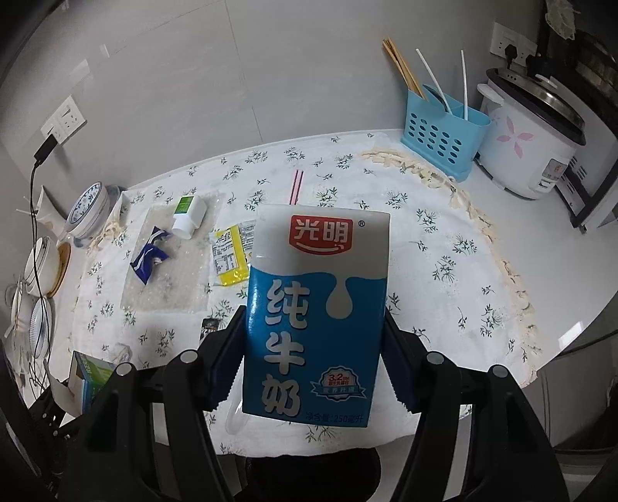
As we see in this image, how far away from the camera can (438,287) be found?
288 mm

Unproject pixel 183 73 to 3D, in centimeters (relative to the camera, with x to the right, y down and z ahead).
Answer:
(-23.9, -32.5, 29.1)

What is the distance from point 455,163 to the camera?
0.356 meters

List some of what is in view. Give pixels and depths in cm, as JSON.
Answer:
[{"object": "blue milk carton", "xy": [316, 309], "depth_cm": 10.1}]

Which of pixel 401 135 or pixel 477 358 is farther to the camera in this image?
pixel 401 135

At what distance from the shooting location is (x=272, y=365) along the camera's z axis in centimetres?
9.8

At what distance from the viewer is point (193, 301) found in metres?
0.310

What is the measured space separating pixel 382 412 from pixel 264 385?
0.201 m

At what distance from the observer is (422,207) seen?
353 millimetres

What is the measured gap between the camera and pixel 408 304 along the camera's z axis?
0.282 metres

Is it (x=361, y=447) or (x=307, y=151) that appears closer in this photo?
(x=361, y=447)

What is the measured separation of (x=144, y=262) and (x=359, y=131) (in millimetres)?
492

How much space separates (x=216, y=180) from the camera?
1.421 ft

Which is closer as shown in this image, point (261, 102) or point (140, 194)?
point (261, 102)

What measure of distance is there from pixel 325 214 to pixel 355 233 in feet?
0.053

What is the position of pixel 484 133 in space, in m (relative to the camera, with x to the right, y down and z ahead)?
(0.284, -0.198, 0.289)

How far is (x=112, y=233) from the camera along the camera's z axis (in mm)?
382

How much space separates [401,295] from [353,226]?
0.218 meters
